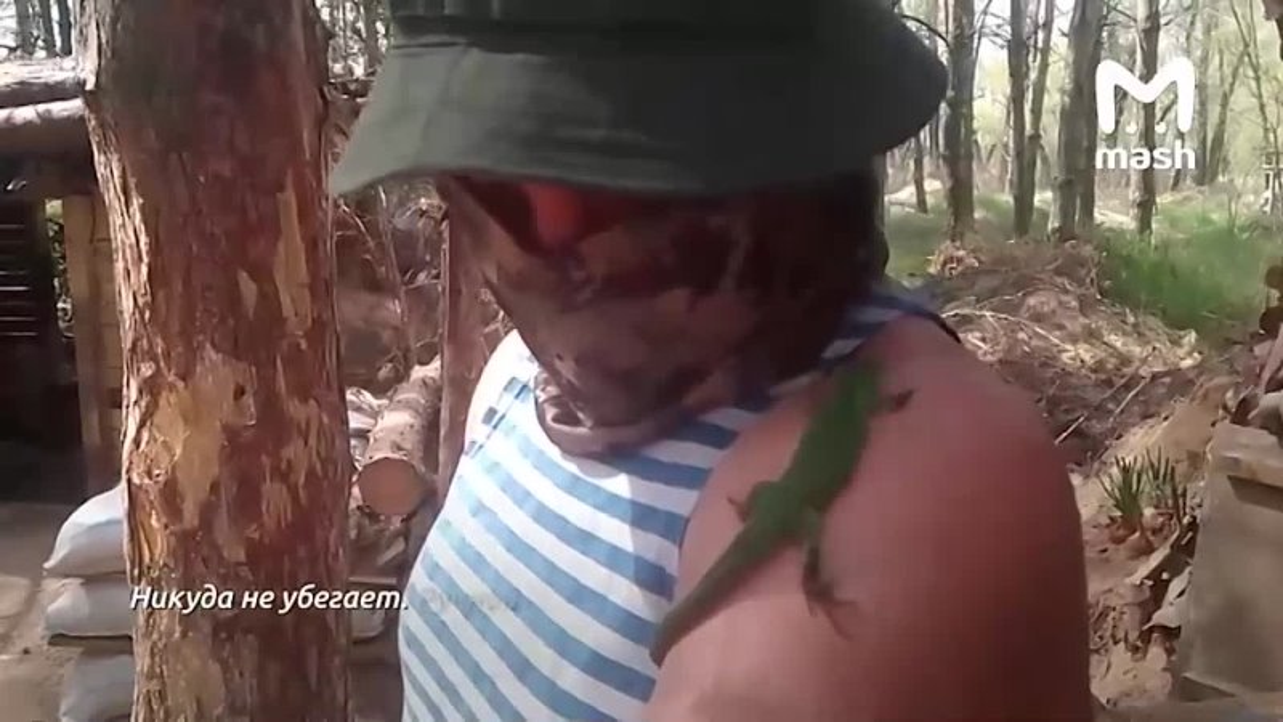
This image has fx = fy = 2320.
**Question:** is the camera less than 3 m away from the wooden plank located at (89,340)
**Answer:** no

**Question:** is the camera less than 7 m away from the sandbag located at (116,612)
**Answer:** yes

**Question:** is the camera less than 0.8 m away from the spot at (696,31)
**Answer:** no

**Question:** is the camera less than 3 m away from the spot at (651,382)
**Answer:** yes

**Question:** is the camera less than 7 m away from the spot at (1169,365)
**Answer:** yes

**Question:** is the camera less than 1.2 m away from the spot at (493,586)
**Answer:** no

